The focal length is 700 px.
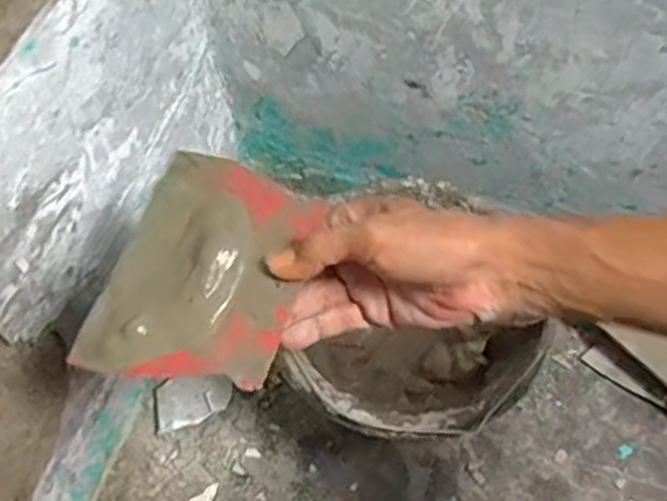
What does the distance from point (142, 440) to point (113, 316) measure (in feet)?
1.280

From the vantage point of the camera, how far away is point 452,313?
435mm

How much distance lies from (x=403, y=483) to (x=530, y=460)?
0.457 ft

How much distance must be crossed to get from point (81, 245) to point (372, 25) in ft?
1.143

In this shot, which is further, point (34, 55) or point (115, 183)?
point (115, 183)

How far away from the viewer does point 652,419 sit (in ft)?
2.602

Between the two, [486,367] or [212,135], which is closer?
[486,367]

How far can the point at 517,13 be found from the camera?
632 millimetres

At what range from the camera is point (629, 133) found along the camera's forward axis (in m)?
0.710

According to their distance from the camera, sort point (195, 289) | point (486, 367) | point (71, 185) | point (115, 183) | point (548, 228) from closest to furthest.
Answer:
point (548, 228) → point (195, 289) → point (71, 185) → point (115, 183) → point (486, 367)

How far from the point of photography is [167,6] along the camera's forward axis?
0.658m

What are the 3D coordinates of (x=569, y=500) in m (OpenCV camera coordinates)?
(0.247, 0.262, 0.750)

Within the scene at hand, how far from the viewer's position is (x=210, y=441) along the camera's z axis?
794mm

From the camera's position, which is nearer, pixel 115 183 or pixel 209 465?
pixel 115 183

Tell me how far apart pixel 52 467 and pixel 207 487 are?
177mm

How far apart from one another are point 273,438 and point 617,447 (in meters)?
0.375

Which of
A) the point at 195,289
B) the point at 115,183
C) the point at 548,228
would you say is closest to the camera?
the point at 548,228

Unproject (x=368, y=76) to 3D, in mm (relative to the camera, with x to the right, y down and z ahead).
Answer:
(37, -185, 754)

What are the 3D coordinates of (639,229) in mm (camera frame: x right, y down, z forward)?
(166, -11, 389)

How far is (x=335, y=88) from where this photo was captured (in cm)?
78.7

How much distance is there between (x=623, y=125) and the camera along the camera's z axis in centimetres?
70.3

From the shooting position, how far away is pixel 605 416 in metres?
0.801
